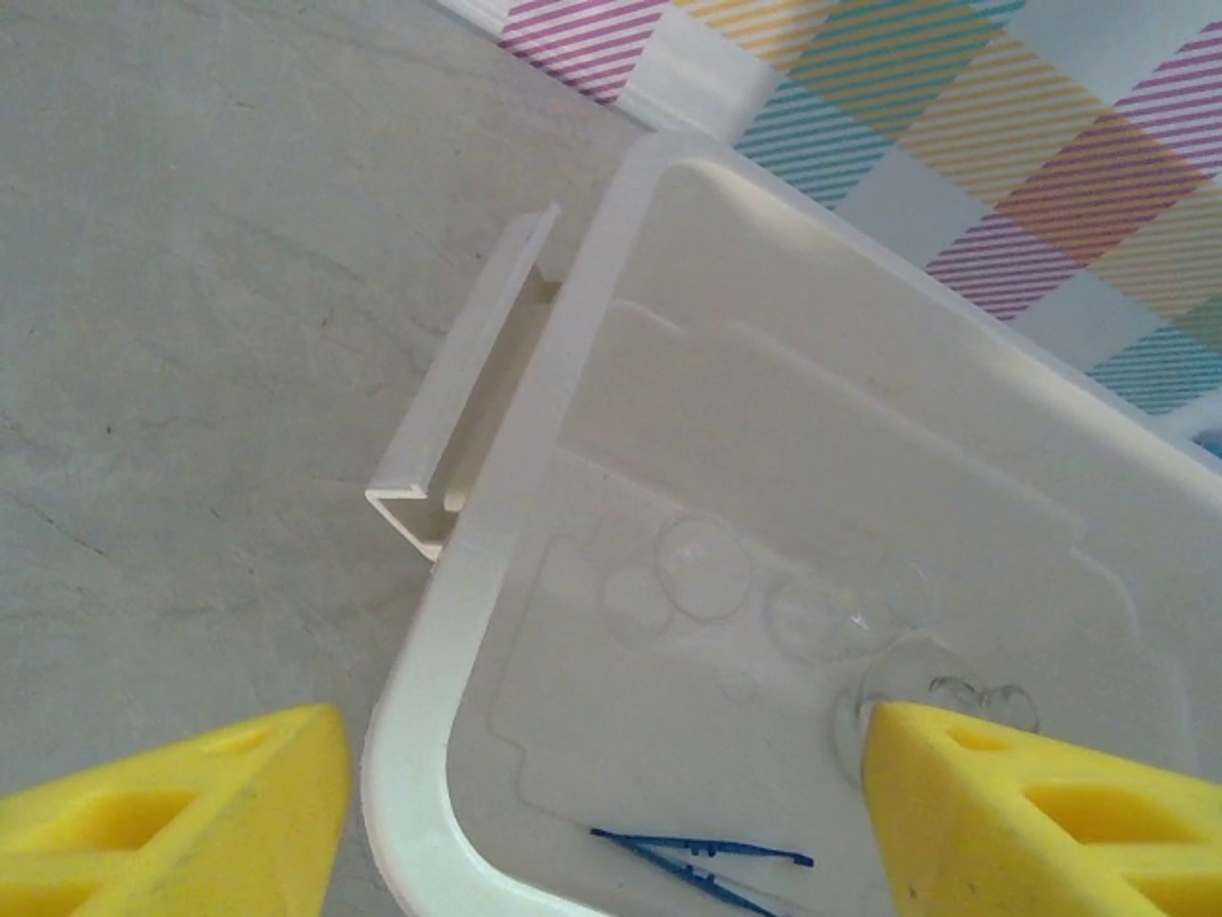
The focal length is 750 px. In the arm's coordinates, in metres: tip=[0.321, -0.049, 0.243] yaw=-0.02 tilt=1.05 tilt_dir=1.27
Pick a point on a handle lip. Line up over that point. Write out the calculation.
Handle lip: pixel (466, 392)
Going straight down, the gripper lands at: (331, 845)
Gap right in the image ≈ -0.010 m (as if seen from straight overhead; perspective puts the point's pixel right of the landing spot)
Gap up in the image ≈ 0.082 m
Image right, in the arm's axes = (cos(yaw), sin(yaw)) = (cos(-0.02), sin(-0.02)) = (1.000, -0.020)
Image up, in the arm's axes = (-sin(yaw), cos(yaw)) = (0.020, 1.000)
Move = gap right · image right + gap up · image up = -0.010 · (1.000, -0.020) + 0.082 · (0.020, 1.000) = (-0.008, 0.082) m
Goal = tip + move = (0.321, -0.049) + (-0.008, 0.082) = (0.313, 0.033) m
Distance to move = √((-0.008)² + 0.082²) = 0.082 m
Lined up before moving (within 0.02 m)? 0.082 ≥ 0.02, so no
